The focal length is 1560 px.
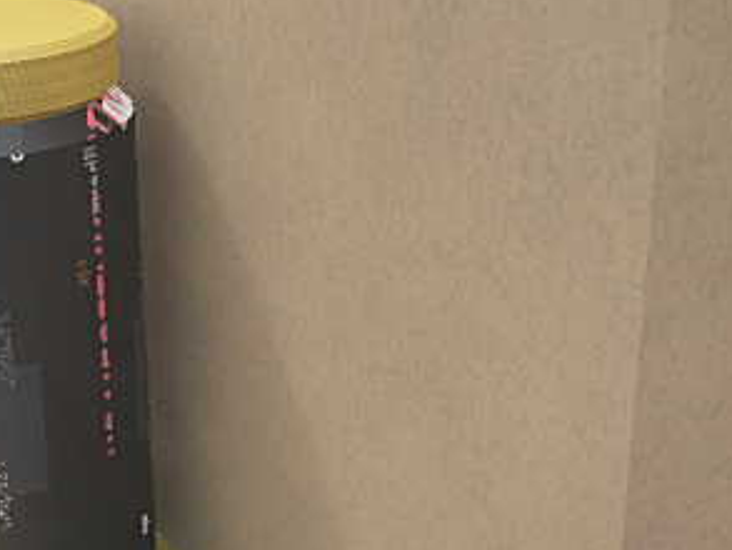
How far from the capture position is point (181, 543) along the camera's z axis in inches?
15.24

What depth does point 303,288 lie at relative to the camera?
306 millimetres

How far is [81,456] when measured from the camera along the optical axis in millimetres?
339

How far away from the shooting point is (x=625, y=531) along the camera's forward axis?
0.234m

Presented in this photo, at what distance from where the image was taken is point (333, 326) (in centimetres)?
29.8

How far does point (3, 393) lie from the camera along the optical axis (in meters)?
0.324
